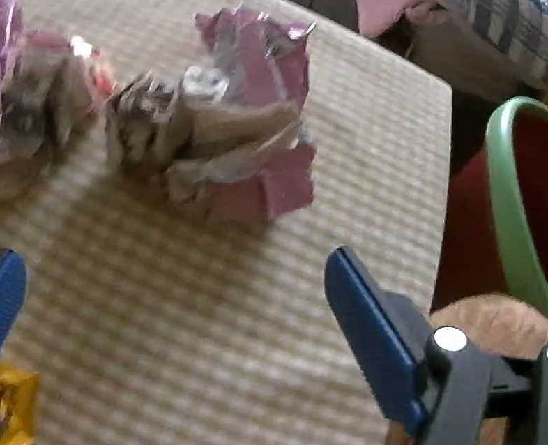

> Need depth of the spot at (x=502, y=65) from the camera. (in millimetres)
493 millimetres.
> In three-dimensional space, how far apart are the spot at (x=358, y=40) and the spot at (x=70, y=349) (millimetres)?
roughly 322 millimetres
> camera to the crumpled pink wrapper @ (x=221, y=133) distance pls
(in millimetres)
Approximately 194 millimetres.
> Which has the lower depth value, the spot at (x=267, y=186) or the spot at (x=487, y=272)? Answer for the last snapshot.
The closer one is the spot at (x=267, y=186).
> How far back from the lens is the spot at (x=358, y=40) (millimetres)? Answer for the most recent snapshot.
The camera is 347 millimetres from the spot at (x=358, y=40).
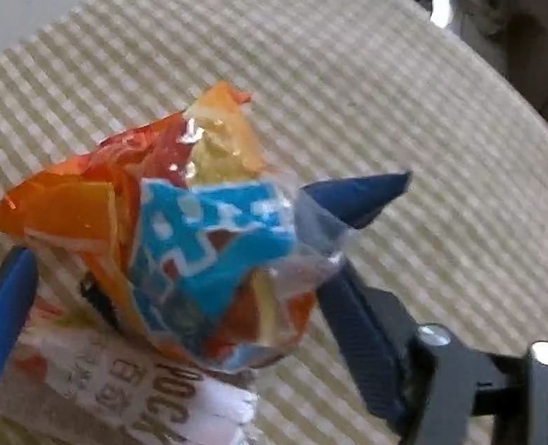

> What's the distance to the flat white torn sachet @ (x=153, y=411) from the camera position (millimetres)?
Close to 119 millimetres.
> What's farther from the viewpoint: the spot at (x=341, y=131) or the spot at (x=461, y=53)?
The farther one is the spot at (x=461, y=53).
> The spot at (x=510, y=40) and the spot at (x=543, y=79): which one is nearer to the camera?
It's the spot at (x=543, y=79).
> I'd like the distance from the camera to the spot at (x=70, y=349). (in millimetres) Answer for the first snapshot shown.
About 184 millimetres.
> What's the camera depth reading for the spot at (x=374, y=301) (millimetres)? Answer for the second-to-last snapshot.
That's 97 millimetres.
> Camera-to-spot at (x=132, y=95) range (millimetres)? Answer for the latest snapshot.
Somewhere near 188 millimetres.
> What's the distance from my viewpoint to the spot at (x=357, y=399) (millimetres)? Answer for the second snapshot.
Looks like 171 millimetres.
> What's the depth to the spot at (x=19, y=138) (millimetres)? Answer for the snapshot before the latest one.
It's 174 millimetres away.
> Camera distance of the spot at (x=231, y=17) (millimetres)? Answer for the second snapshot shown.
Maybe 217 millimetres.
